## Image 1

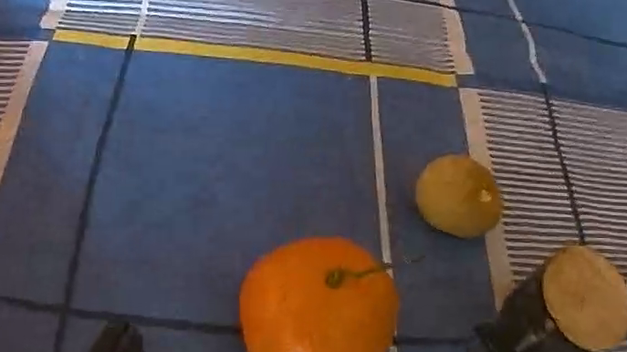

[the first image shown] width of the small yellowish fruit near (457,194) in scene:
2.8 centimetres
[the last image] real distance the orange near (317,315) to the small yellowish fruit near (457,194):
6.6 centimetres
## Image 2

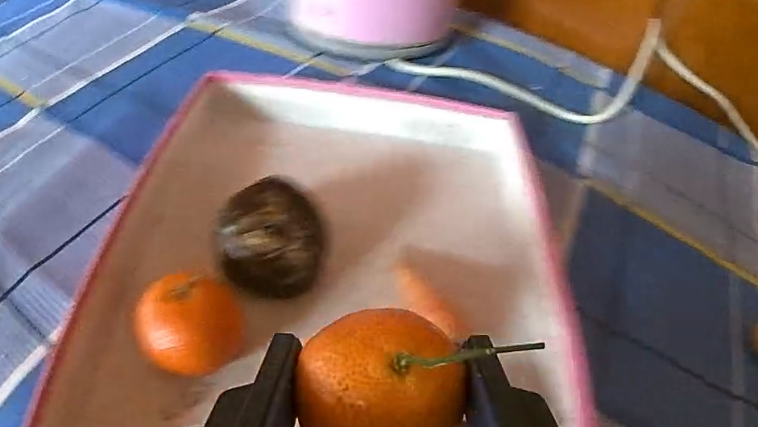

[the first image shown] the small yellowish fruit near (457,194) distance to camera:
16.8 centimetres
